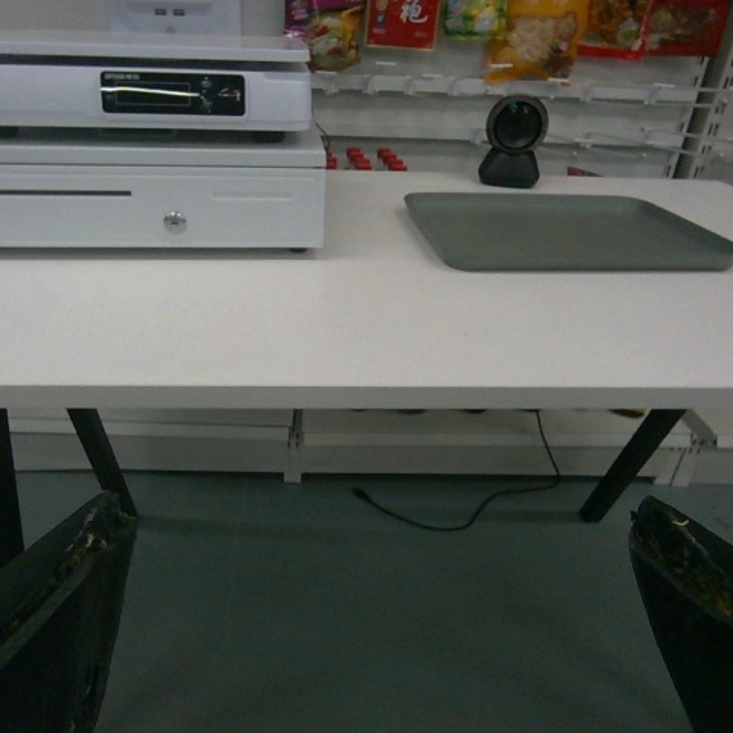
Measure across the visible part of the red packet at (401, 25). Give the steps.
Physical size: about 15.0 cm
Edge pixels: (365, 25), (437, 25)
Size in the image = 437 - 365 = 72 px
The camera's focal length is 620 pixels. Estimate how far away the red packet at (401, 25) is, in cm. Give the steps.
Distance = focal length * physical size / size in the image = 620 * 15.0 / 72 = 129.2 cm
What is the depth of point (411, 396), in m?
0.446
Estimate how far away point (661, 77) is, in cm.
137.9
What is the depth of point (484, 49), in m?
1.338
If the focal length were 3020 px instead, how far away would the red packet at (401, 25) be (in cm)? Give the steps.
Distance = focal length * physical size / size in the image = 3020 * 15.0 / 72 = 629.2 cm
